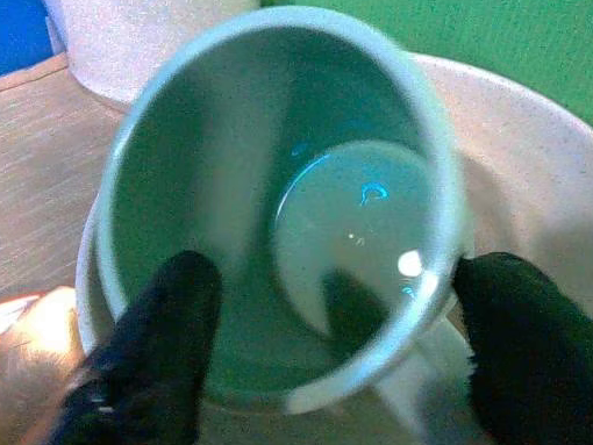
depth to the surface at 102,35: 22 centimeters
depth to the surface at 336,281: 15 centimeters
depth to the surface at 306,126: 14 centimeters
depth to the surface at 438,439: 9 centimeters
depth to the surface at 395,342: 9 centimeters
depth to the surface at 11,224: 23 centimeters
